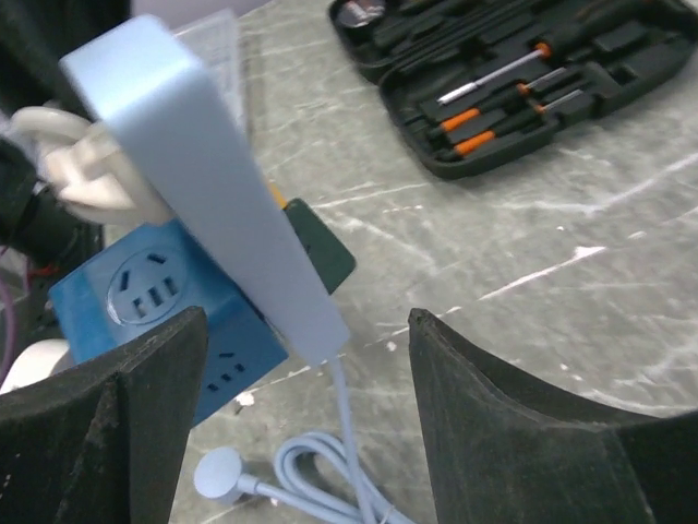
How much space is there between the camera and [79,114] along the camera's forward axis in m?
0.146

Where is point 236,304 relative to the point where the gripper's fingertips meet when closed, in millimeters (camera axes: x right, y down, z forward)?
(-24, -4, 10)

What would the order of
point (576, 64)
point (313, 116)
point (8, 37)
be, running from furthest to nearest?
point (313, 116) > point (576, 64) > point (8, 37)

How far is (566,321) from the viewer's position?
347 millimetres

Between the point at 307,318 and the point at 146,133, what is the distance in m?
0.097

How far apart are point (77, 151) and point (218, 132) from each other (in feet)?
0.137

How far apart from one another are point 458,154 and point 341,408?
0.231 meters

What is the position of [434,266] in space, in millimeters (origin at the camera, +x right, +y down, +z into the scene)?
(70, 4, 393)

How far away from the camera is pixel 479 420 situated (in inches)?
3.26

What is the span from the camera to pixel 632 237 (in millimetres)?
362

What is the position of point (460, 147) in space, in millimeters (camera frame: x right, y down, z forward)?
(94, -97, 407)

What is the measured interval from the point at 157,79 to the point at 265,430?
0.317 m

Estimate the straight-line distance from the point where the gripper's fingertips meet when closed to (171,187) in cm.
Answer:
5.8

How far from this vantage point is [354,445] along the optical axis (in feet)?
1.116

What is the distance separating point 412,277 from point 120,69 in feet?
1.020

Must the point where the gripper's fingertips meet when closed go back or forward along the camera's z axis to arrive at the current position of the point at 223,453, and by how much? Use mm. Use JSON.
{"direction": "forward", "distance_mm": 199}

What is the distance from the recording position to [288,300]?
0.557ft

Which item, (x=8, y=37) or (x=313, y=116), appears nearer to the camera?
(x=8, y=37)

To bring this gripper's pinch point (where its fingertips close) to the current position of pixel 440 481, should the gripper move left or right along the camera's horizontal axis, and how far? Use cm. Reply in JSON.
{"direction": "right", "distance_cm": 3.5}

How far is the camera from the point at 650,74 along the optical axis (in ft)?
1.274

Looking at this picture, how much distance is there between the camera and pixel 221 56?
0.547 metres

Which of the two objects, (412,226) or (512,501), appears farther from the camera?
(412,226)

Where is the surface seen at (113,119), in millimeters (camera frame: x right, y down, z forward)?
(-52, -32, 102)

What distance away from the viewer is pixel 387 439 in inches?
13.49

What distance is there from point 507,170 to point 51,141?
0.363 meters

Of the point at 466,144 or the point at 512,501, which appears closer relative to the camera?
the point at 512,501

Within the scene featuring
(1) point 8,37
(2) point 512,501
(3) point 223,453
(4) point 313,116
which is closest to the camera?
(2) point 512,501
